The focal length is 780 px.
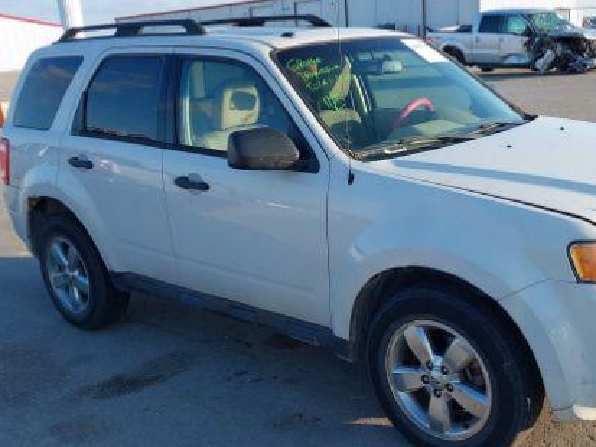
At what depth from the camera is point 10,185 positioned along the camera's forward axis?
5829 millimetres

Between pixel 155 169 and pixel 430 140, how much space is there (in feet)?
5.20

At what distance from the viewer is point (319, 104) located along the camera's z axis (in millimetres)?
3943

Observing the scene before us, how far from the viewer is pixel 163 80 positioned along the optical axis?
460 cm

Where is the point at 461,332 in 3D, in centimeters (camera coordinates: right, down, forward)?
(68, 45, 321)

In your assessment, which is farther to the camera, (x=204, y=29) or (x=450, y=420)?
(x=204, y=29)

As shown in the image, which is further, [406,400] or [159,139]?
[159,139]

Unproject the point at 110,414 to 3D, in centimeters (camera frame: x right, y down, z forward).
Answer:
(-99, 102, 421)

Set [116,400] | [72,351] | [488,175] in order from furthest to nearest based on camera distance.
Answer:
1. [72,351]
2. [116,400]
3. [488,175]

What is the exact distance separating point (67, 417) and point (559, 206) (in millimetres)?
2785

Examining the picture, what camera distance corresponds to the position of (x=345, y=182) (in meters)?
3.59

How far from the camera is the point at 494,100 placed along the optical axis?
4.70 metres

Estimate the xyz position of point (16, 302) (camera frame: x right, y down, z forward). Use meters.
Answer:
(-2.17, 0.61, 6.21)

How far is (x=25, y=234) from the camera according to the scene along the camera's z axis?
5823mm

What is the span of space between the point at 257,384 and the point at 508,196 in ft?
6.43

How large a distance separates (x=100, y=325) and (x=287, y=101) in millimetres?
2337

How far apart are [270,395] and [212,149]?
137 centimetres

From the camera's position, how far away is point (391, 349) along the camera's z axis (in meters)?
3.52

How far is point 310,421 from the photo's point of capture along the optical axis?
392 centimetres

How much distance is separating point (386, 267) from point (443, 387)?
0.58m

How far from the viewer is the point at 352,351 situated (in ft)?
12.2

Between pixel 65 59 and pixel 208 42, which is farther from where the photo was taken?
pixel 65 59

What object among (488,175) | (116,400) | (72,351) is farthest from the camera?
(72,351)
